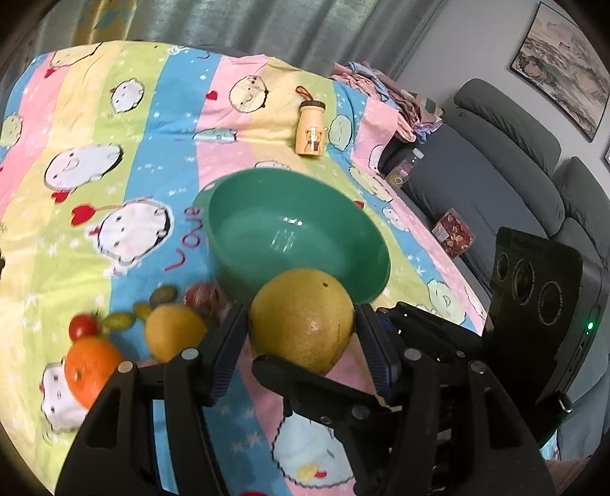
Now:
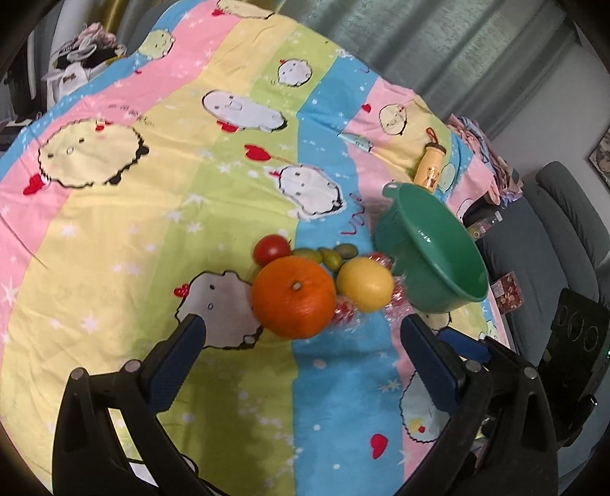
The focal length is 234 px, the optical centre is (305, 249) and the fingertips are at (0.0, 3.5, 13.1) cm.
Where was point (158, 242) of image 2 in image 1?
[21, 348]
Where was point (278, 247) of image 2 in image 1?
[82, 326]
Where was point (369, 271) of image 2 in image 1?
[155, 323]
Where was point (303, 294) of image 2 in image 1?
[82, 383]
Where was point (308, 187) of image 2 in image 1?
[129, 228]
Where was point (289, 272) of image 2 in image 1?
[71, 361]
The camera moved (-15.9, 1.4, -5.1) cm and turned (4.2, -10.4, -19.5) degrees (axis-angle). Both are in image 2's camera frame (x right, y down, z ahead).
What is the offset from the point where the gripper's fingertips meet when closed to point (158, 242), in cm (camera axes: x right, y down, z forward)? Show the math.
Match in image 1: (21, 348)
Lens distortion: too large to triangulate
Depth ≈ 16.8 cm
Right of the camera ≈ -12.4 cm
Down from the camera ≈ -0.6 cm
Offset = (right, down, depth) − fingertips = (-12.4, -0.6, 16.8) − (0.0, 3.5, 13.1) = (-12.4, -4.1, 3.7) cm
Between the fingers? no
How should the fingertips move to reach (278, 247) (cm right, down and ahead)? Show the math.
Match in image 1: (82, 326)
Lens distortion: too large to triangulate
Depth ≈ 20.0 cm
Right of the camera = (x − centre x) × depth / focal length = (278 − 305) × 20.0 / 234 = -2.3 cm
Down from the camera = (y − centre y) × depth / focal length = (247 − 249) × 20.0 / 234 = -0.2 cm
Offset = (right, down, depth) − fingertips = (-2.3, -0.2, 20.0) − (0.0, 3.5, 13.1) = (-2.3, -3.7, 6.9) cm
Between the fingers? no
